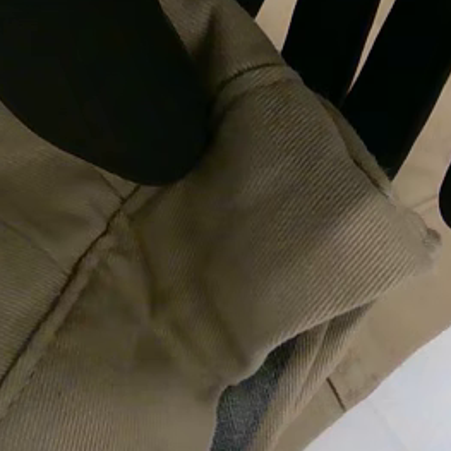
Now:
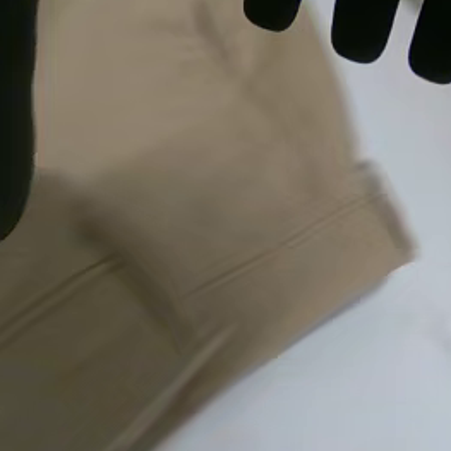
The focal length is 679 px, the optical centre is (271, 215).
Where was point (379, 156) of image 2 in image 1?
out of view
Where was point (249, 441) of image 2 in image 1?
[419, 444]
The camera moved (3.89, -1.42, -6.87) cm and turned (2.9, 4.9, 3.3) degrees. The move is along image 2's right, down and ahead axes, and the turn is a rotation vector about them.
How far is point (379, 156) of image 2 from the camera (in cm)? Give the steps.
Same point in image 1: out of view, so can't triangulate
Estimated depth: about 46.0 cm
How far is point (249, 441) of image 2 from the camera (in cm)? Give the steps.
Same point in image 1: (419, 444)
Lens distortion: small
Corrected for the turn = (419, 444) rotated by (-2.9, -4.9, -3.3) degrees = (375, 472)
Disparity in x = 375 - 249 = 126 px
Pixels from centre = 375 - 271 = 104 px
Depth = (focal length * move right - pixels from centre * move ahead) / disparity = (679 * 3.89 - 104 * (-6.87)) / 126 = (2641.31 - (-714.48)) / 126 = 3355.79 / 126 = 26.6 cm
